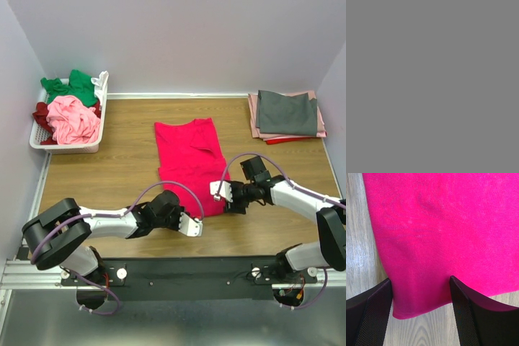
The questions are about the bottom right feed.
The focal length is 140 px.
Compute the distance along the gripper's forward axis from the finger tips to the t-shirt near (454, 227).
Estimated 3.6 centimetres.
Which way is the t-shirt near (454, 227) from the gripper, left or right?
Right, as far as I can tell.
